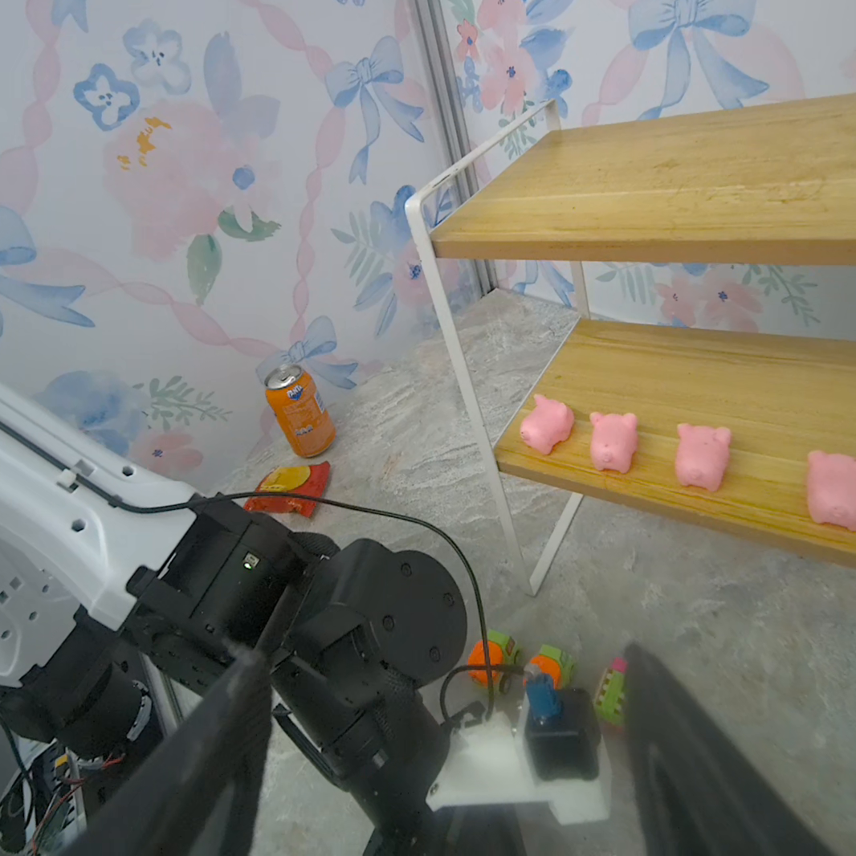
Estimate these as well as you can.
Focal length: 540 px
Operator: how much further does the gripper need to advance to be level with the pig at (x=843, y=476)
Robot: I'd say 0.179m.
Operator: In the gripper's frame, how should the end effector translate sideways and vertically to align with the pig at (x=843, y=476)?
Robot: The gripper should go 0.224m right and 0.094m down.
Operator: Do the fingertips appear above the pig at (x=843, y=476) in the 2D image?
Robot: No.
